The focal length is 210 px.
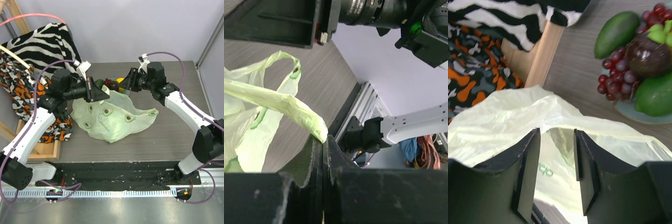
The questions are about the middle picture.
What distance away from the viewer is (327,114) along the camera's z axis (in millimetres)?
636

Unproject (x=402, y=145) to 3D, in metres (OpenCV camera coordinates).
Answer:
(0.269, 0.136, 0.863)

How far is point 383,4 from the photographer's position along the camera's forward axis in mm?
226

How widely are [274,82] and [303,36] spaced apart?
1.133 ft

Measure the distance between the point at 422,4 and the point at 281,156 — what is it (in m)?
0.396

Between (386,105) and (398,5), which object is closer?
(398,5)

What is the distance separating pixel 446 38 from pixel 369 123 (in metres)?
0.365

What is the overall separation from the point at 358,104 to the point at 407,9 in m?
0.534

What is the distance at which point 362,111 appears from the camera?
2.542 ft

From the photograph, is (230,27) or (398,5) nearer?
(230,27)

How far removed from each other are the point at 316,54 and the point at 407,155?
53.4 cm

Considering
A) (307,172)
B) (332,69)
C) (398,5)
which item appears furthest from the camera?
(332,69)

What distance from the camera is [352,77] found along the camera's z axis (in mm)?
792

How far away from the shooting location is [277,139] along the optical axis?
48.1cm

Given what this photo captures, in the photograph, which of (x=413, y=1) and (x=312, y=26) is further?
(x=413, y=1)

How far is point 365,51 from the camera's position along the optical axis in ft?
2.603

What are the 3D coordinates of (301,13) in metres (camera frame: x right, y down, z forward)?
(-0.030, -0.086, 0.180)

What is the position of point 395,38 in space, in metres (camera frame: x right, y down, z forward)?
(0.203, -0.251, 0.723)

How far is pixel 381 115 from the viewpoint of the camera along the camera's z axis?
880mm

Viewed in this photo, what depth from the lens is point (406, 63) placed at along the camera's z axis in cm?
76.6

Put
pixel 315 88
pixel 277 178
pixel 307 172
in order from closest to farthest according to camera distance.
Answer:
pixel 277 178, pixel 307 172, pixel 315 88

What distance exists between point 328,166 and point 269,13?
144 millimetres

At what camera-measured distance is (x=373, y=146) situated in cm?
56.9
